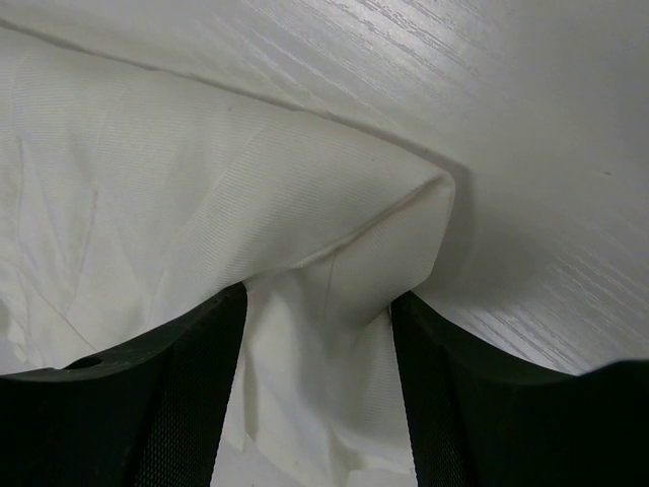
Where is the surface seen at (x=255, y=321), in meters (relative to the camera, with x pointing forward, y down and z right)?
(0.149, 0.030, -0.029)

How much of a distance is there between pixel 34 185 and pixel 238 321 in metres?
0.128

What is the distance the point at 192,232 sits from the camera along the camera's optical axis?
142 millimetres

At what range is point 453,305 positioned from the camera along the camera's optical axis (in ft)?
0.463

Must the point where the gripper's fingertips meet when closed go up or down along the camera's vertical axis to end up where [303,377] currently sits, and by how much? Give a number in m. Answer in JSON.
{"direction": "down", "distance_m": 0.032}

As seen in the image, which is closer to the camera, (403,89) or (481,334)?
(403,89)

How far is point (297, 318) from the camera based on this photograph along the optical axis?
140 mm

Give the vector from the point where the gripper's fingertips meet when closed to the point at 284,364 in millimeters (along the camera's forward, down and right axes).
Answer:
(0, 27, -13)

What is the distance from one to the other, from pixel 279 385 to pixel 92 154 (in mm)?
114

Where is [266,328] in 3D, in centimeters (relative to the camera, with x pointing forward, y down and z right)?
(14.7, 3.2, -2.5)

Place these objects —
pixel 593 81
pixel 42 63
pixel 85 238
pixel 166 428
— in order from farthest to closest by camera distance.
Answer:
pixel 85 238, pixel 42 63, pixel 593 81, pixel 166 428

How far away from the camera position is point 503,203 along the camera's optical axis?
121mm

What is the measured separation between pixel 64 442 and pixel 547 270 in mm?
126

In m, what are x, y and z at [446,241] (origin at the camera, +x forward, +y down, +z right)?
(0.133, 0.000, 0.038)

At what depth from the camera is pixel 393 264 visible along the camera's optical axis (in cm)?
12.3

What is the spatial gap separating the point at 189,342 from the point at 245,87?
0.294 feet

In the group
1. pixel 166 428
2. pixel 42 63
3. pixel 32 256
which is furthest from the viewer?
pixel 32 256

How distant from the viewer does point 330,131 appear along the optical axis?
0.386 feet

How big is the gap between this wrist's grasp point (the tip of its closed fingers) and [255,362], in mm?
40

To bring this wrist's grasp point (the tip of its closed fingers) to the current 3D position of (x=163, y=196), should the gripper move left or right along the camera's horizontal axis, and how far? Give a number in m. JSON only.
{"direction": "left", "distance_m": 0.056}

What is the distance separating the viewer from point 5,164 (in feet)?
0.624

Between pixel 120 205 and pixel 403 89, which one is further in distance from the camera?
pixel 120 205

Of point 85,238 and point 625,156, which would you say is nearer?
point 625,156

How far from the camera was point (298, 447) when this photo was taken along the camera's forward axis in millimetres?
167

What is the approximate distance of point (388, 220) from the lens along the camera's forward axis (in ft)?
0.388

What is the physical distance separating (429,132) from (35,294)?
0.764ft

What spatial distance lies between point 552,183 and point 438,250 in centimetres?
4.0
